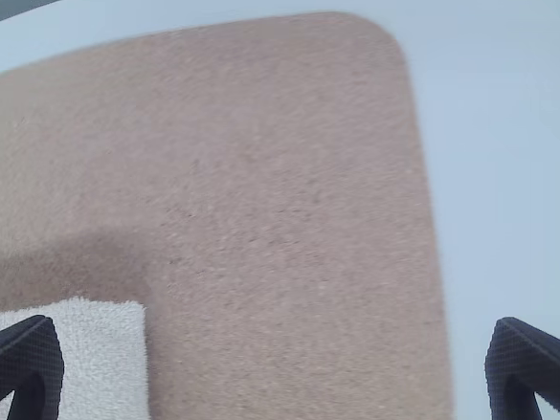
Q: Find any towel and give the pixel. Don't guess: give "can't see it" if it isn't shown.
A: <93, 361>
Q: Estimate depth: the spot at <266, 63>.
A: approximately 28.4 cm
